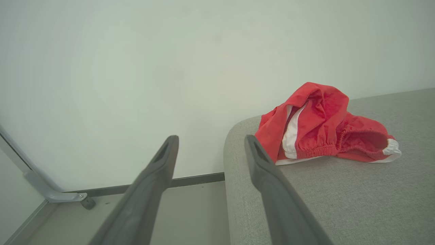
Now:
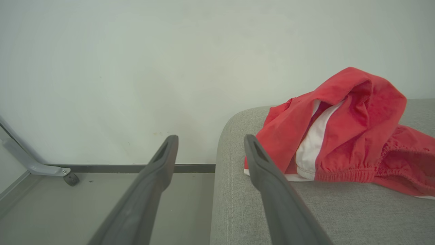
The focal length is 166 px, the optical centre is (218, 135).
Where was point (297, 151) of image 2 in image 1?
[282, 140]
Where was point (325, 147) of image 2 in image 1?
[299, 134]
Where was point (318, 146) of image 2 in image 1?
[295, 134]
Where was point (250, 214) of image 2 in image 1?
[257, 191]
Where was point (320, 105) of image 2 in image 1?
[292, 108]
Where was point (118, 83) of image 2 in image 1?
[133, 111]
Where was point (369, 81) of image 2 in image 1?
[319, 90]
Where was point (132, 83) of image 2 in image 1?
[145, 109]
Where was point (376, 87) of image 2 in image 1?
[326, 93]
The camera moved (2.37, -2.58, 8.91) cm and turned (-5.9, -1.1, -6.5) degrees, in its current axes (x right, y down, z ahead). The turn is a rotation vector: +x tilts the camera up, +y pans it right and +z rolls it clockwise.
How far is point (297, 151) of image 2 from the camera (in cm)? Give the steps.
Same point in image 1: (282, 140)
Lens distortion: small
With the camera's turn undone = (282, 140) rotated by (5.9, 1.1, 6.5) degrees = (286, 130)
Shift in y = 130 - 151 = -21 px
Pixels from centre = 130 - 135 = -5 px
Depth = (focal length * move down - pixels from centre * move ahead) / shift = (166 * (-2.58) - (-5) * 8.91) / (-21) = (-428.28 - (-44.55)) / (-21) = -383.73 / (-21) = 18.3 cm
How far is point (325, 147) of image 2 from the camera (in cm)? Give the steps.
Same point in image 1: (299, 134)
Lens distortion: small
With the camera's turn undone = (299, 134) rotated by (5.9, 1.1, 6.5) degrees = (304, 126)
Shift in x = 304 - 325 = -21 px
Pixels from centre = 304 - 218 = 86 px
Depth = (focal length * move right - pixels from centre * move ahead) / shift = (166 * 2.37 - 86 * 8.91) / (-21) = (393.42 - 766.26) / (-21) = -372.84 / (-21) = 17.8 cm
